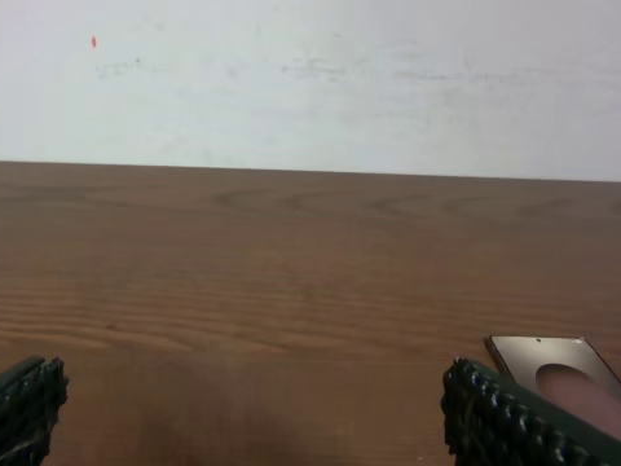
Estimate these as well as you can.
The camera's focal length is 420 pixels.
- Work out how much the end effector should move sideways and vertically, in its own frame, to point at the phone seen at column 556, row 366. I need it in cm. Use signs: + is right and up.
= +23.2, -16.0
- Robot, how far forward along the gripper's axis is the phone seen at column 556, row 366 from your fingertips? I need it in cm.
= 17.1
